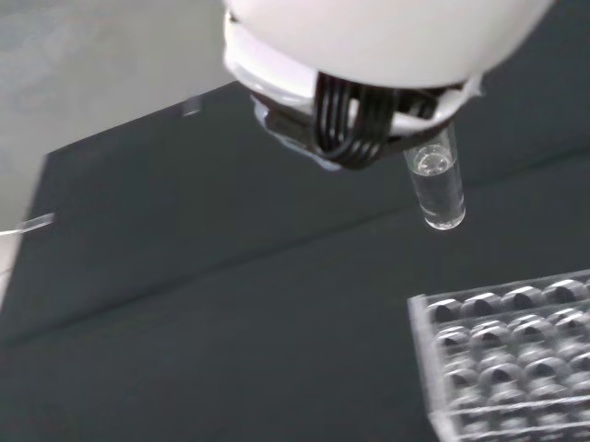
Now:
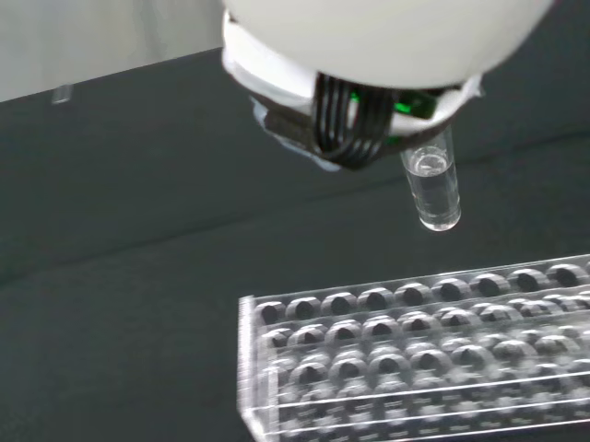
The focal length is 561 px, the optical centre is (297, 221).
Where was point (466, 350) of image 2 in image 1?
out of view
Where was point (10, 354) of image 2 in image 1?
[181, 360]
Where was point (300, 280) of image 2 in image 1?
[461, 274]
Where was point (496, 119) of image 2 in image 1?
out of view
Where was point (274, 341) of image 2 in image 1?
[448, 340]
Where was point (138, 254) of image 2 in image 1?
[287, 256]
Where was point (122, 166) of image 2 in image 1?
[258, 170]
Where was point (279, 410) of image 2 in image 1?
[469, 414]
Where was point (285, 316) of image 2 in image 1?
[459, 314]
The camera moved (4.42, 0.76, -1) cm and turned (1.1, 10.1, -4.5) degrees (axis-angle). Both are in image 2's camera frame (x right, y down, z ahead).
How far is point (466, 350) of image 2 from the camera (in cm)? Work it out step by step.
Match in image 1: out of view, so can't triangulate
Depth ≈ 40.2 cm
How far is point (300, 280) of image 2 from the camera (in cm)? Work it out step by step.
Match in image 1: (461, 274)
Lens distortion: small
With the camera's turn undone = (461, 274) rotated by (-1.1, -10.1, 4.5) degrees = (353, 291)
Disparity in x = 353 − 300 = 53 px
Pixels from centre = 353 − 297 = 56 px
Depth = (focal length × move right − pixels from centre × move ahead) / disparity = (561 × 4.42 − 56 × (-1)) / 53 = (2479.62 − (-56)) / 53 = 2535.62 / 53 = 47.8 cm
